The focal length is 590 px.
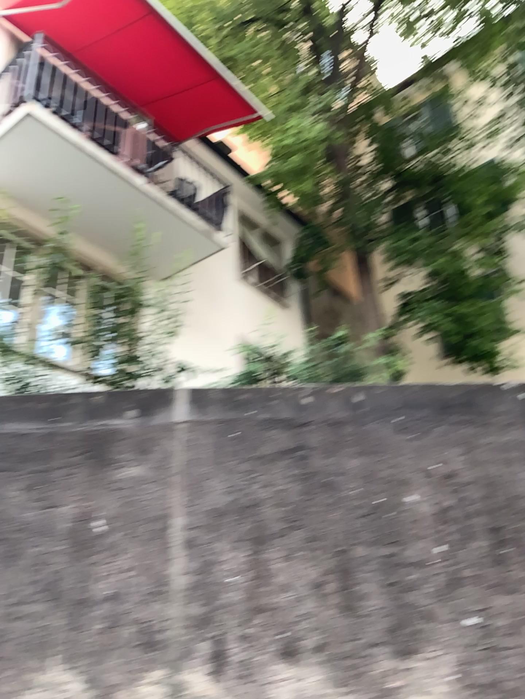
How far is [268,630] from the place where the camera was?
6.35 ft

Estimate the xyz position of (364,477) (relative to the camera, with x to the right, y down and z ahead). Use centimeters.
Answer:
(38, 50, 223)

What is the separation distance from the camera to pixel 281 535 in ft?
6.89

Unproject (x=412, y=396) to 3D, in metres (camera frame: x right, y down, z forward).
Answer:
(0.61, 0.20, 2.41)

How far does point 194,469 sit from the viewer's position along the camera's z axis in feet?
7.18

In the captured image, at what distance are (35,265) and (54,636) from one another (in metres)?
3.49

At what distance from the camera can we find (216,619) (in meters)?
1.94

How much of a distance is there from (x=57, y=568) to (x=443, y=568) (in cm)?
134

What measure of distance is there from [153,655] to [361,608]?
2.30 ft

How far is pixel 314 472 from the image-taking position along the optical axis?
2229mm

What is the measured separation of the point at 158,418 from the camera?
2.28 metres

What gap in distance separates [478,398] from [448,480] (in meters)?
0.38

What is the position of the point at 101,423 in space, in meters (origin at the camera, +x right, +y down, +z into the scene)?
(-0.62, 0.29, 2.25)

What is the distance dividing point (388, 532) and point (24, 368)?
127 inches

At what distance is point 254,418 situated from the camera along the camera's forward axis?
2.30 metres

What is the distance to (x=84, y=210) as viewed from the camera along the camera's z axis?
4.91 metres

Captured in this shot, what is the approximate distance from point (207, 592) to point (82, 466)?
644 mm

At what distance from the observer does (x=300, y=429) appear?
2.30 m
